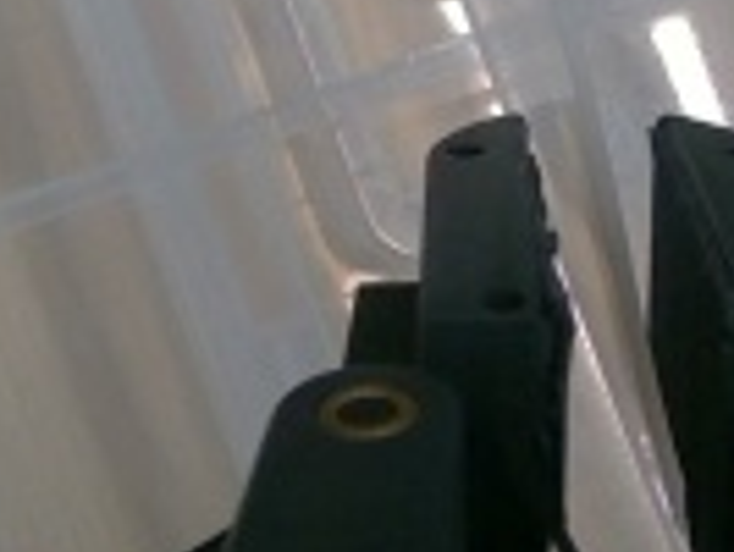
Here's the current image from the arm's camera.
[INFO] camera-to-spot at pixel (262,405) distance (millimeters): 254
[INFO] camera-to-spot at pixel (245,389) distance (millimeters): 253
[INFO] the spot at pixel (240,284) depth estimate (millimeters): 254
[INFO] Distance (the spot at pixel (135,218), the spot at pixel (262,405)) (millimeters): 46
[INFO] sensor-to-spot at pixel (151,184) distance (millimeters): 251
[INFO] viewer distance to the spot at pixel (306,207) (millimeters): 257
